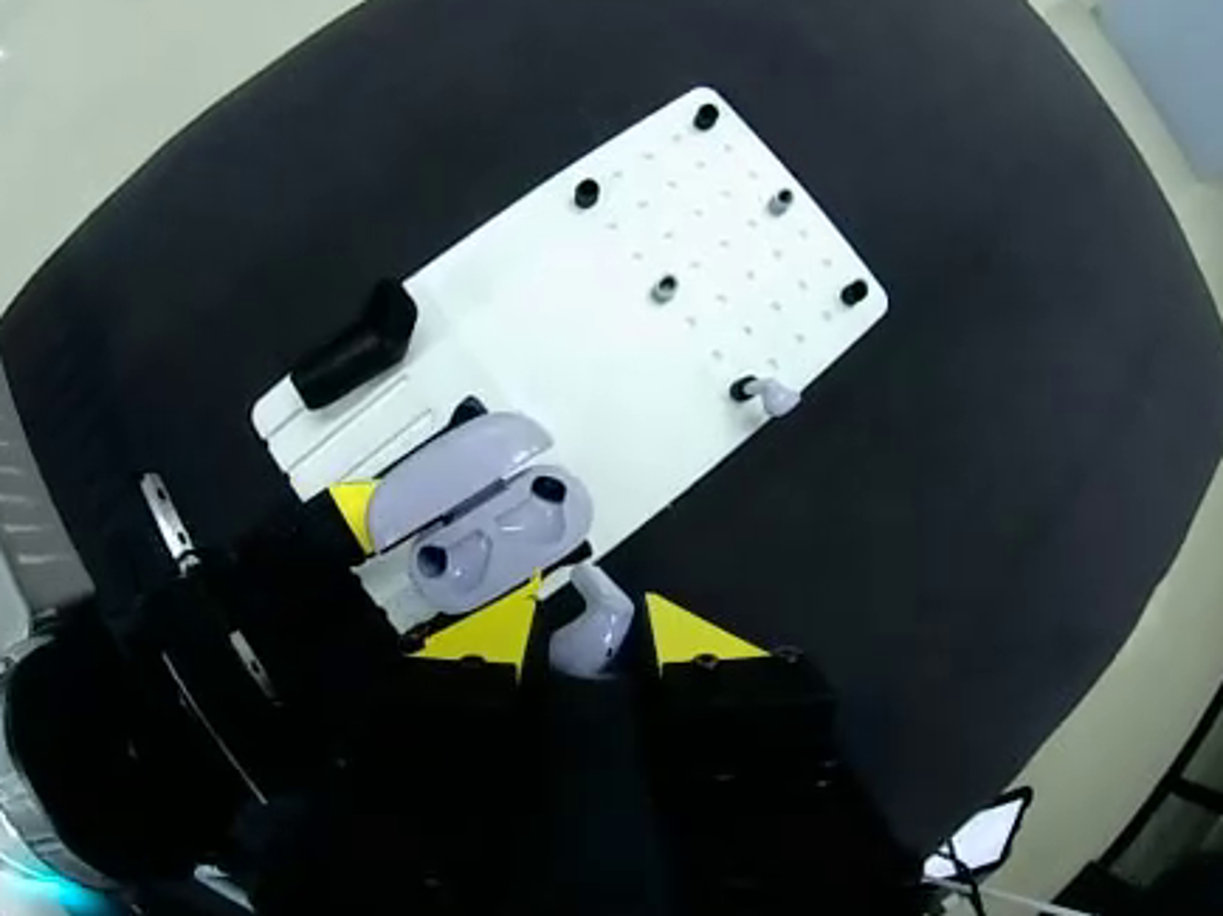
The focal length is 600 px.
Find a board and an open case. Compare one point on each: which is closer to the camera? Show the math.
Board: at (646, 283), depth ≈ 28.1 cm
Open case: at (469, 522), depth ≈ 13.5 cm
Comparison: 13.5 < 28.1
Answer: open case
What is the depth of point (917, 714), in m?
0.272
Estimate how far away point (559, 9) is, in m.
0.304
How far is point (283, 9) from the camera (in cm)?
29.2
